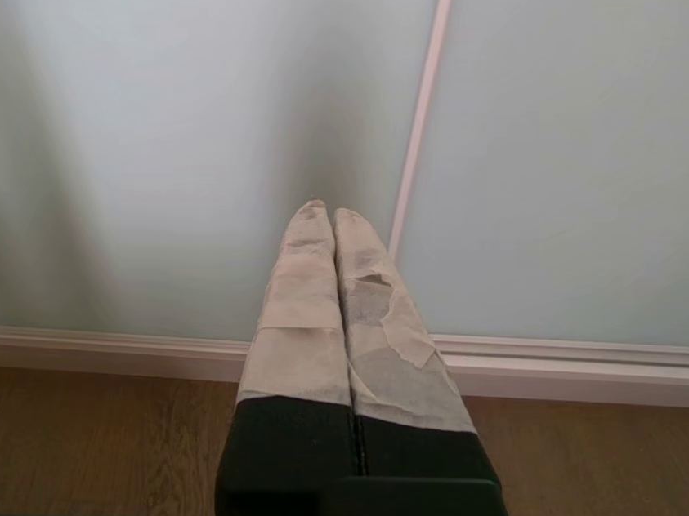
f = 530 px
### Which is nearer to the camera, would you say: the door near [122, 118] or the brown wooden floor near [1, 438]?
the door

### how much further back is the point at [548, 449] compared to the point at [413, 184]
about 166 mm

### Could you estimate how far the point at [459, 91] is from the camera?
about 585 mm

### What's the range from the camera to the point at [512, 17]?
about 533 mm

